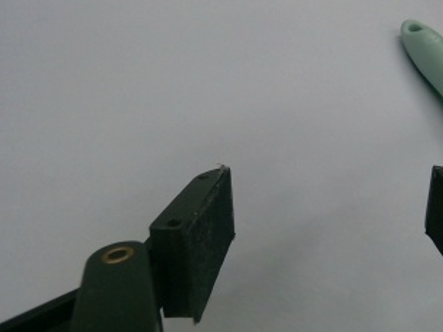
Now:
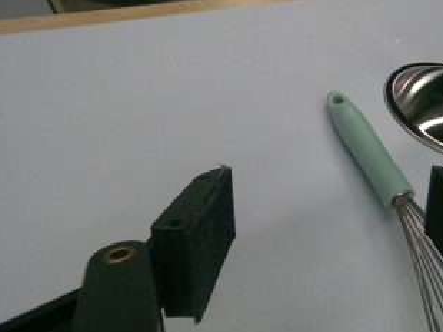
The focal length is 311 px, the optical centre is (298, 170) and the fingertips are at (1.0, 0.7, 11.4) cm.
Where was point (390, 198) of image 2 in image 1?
out of view
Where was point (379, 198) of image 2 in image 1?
out of view
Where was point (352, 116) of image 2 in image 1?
[434, 42]
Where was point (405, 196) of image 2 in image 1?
out of view
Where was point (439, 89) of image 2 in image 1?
out of view
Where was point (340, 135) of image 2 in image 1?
[417, 66]
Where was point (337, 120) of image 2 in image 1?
[414, 49]
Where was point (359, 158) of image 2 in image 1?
out of view
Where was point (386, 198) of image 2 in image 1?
out of view
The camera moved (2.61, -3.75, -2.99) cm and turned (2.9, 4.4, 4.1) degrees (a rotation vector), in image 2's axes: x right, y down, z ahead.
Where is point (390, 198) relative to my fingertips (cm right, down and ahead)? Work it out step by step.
Same point in image 1: out of view, so can't triangulate
Estimated depth ≈ 20.2 cm
Right of the camera = (x - centre x) × depth / focal length = (390 - 298) × 20.2 / 311 = 6.0 cm
Down from the camera = (y - centre y) × depth / focal length = (198 - 170) × 20.2 / 311 = 1.8 cm
From the fingertips = (right, down, depth) - fingertips = (6.0, 1.8, 20.2) - (1.0, 0.7, 11.4) = (5.0, 1.1, 8.8) cm
Would the fingertips close on that exact spot? no
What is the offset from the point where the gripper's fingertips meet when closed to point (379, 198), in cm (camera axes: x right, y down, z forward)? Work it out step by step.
Same point in image 1: out of view, so can't triangulate
Estimated depth ≈ 22.8 cm
Right of the camera = (x - centre x) × depth / focal length = (379 - 298) × 22.8 / 311 = 5.9 cm
Down from the camera = (y - centre y) × depth / focal length = (198 - 170) × 22.8 / 311 = 2.1 cm
From the fingertips = (right, down, depth) - fingertips = (5.9, 2.1, 22.8) - (1.0, 0.7, 11.4) = (4.9, 1.4, 11.4) cm
Would the fingertips close on that exact spot? no
